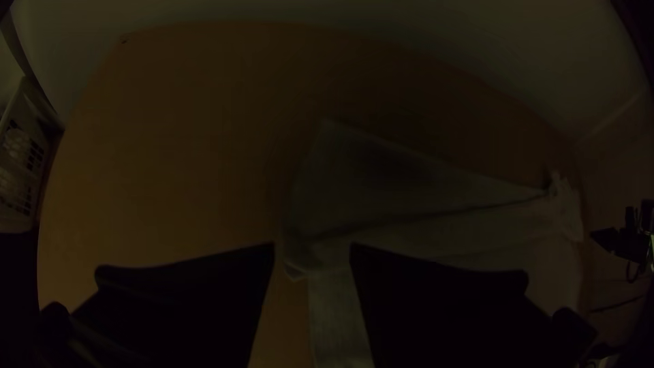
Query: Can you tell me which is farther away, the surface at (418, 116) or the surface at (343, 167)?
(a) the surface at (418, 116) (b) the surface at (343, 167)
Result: (a) the surface at (418, 116)
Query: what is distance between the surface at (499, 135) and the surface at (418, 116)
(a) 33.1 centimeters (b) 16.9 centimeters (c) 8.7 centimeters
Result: (b) 16.9 centimeters
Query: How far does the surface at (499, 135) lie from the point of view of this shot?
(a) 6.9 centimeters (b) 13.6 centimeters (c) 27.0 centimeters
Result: (c) 27.0 centimeters
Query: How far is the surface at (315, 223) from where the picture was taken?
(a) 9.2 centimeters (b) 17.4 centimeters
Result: (b) 17.4 centimeters
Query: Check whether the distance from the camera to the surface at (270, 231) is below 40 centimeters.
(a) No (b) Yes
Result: (b) Yes
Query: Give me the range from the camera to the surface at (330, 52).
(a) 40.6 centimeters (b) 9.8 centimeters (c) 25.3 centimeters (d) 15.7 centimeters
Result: (c) 25.3 centimeters
